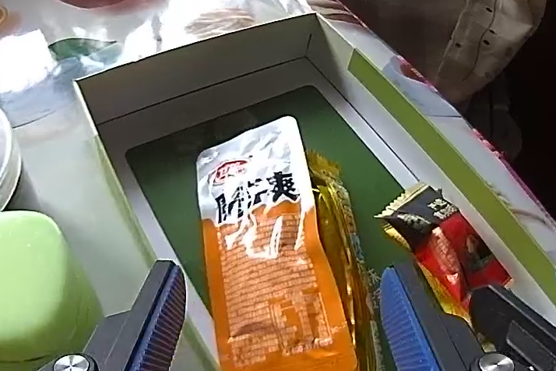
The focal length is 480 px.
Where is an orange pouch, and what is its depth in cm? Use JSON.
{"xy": [279, 319], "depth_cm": 17.8}
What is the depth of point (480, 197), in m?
0.22
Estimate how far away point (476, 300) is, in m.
0.15
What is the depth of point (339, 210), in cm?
20.5
